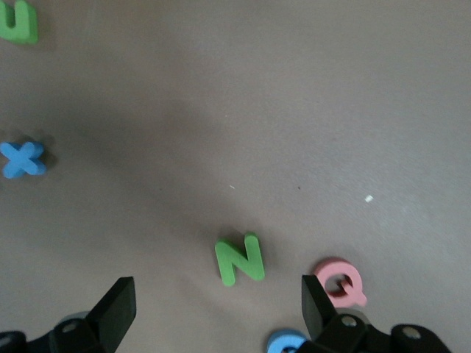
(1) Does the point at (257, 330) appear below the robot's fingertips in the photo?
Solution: yes
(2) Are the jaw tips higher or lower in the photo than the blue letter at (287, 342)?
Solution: higher
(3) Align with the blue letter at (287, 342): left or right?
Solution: right
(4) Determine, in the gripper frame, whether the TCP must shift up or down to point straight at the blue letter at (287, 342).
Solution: down
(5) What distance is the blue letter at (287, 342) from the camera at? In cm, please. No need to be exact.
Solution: 20
